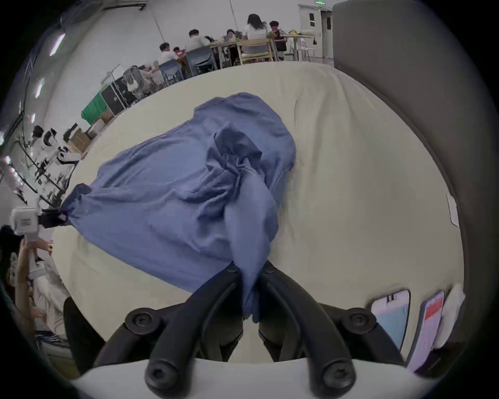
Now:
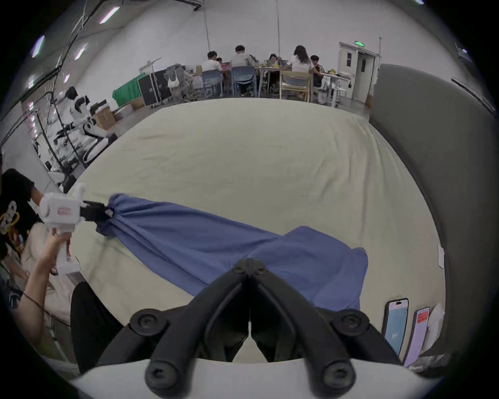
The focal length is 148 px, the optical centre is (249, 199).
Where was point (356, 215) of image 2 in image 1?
[301, 162]
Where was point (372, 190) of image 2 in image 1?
[332, 126]
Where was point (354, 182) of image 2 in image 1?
[300, 122]
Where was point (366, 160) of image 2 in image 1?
[323, 97]
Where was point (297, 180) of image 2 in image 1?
hidden
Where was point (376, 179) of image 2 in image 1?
[338, 114]
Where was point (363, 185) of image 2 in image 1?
[317, 123]
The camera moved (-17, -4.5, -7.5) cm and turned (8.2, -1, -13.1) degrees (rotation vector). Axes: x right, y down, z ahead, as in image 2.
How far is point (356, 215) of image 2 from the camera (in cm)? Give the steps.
In image 1: (301, 162)
Lens distortion: too large to triangulate
Depth ≈ 30.7 cm
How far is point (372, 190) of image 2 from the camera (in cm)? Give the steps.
In image 1: (332, 126)
Lens distortion: too large to triangulate
Depth ≈ 35.4 cm
